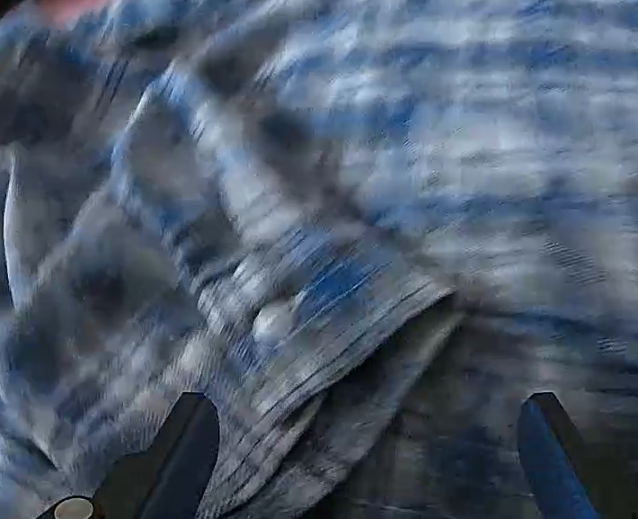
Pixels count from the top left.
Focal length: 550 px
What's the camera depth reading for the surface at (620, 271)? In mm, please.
about 138 mm
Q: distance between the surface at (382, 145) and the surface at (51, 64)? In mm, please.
about 209 mm
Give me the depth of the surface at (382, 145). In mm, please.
about 198 mm
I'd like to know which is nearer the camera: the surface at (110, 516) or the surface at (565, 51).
the surface at (110, 516)
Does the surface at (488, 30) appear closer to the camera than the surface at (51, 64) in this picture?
yes
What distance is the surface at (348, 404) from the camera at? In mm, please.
about 138 mm
